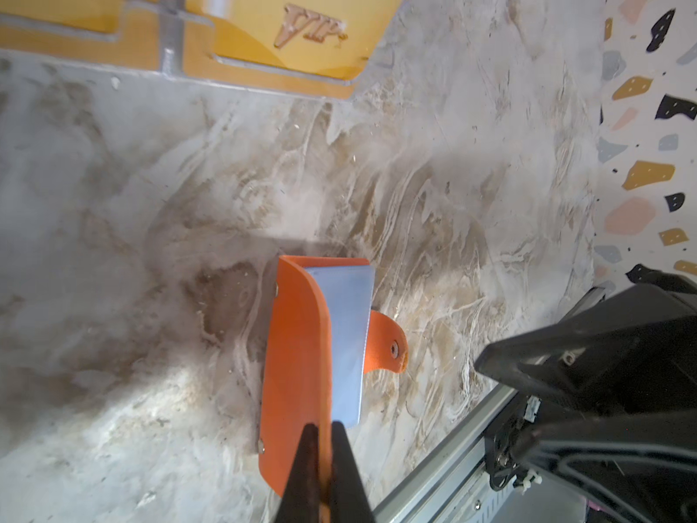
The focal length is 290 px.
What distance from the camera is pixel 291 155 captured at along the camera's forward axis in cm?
15.2

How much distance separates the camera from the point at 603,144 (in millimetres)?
531

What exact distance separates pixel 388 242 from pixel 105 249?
155 mm

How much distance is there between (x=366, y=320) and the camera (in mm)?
173

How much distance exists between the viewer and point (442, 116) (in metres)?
0.23

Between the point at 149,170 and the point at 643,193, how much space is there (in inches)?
26.64

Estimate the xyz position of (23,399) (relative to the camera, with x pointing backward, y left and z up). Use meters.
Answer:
(-0.090, 0.114, -0.045)

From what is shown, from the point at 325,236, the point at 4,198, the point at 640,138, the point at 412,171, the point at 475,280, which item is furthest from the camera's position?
the point at 640,138

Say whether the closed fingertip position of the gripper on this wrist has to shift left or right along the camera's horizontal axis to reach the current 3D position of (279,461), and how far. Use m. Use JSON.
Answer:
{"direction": "left", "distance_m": 0.022}

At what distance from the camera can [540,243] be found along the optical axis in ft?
1.21

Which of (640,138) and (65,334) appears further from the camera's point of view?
(640,138)

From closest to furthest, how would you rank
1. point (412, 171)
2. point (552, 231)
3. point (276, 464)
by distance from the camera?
point (276, 464) → point (412, 171) → point (552, 231)

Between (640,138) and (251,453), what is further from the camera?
(640,138)

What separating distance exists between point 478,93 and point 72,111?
0.887 feet

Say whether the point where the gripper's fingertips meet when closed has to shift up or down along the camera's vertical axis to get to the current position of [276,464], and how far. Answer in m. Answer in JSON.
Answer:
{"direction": "down", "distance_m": 0.034}

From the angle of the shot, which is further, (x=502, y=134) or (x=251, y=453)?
(x=502, y=134)

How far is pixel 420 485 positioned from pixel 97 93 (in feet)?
1.05

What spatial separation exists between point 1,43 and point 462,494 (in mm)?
417

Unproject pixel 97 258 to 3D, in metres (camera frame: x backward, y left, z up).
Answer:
(-0.102, 0.095, 0.001)

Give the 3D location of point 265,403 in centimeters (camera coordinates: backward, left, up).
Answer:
(-14.1, 4.2, -6.7)

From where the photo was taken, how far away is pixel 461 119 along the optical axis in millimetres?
246

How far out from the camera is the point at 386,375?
212 mm

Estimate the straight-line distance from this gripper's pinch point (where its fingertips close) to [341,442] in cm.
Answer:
1.4

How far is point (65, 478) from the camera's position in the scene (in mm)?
98

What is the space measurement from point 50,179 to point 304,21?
10.9 cm

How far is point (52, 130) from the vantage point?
9.3 centimetres

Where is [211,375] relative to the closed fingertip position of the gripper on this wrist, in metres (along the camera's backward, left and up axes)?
(-0.041, 0.056, 0.004)
